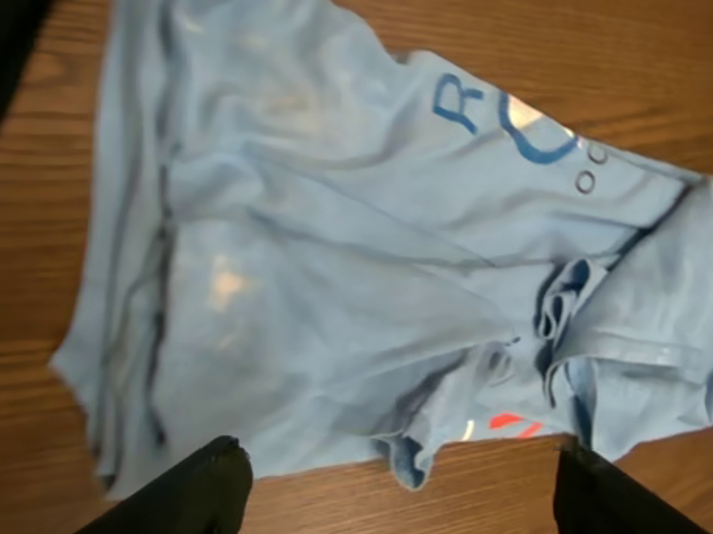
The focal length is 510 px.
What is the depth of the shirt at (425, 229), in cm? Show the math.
True size ≈ 23.1 cm
Edges: (425, 52), (425, 481)
Size in the image = 481 − 52 = 429 px
Distance = focal length × true size ÷ size in the image = 510 × 23.1 ÷ 429 = 27.5 cm
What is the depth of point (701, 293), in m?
0.357
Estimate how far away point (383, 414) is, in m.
0.271
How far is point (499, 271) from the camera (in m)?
0.310
